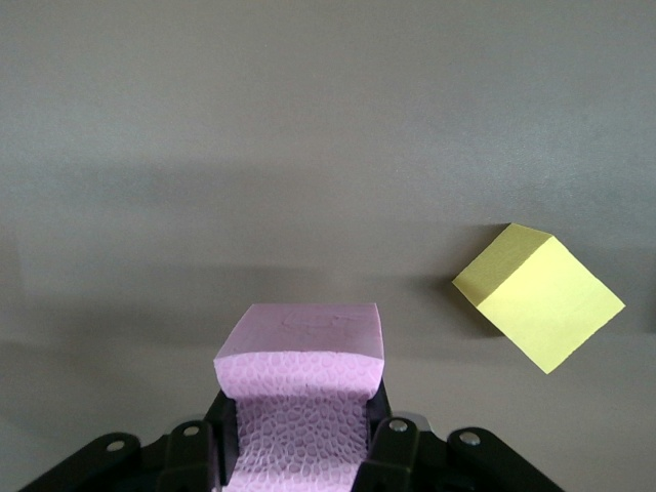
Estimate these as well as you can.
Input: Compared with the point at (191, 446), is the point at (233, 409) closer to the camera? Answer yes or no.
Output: No.
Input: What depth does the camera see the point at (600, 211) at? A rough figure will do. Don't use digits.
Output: Twenty-eight centimetres.
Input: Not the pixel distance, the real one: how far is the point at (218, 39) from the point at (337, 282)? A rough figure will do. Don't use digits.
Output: Nineteen centimetres.
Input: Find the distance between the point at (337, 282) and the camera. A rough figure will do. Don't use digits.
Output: Twenty-nine centimetres.
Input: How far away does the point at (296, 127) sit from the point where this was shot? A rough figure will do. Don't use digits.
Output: Twenty-seven centimetres.
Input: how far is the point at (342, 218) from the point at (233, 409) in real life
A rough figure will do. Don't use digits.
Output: Seventeen centimetres.
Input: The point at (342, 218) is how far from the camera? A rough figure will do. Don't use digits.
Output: Twenty-eight centimetres.
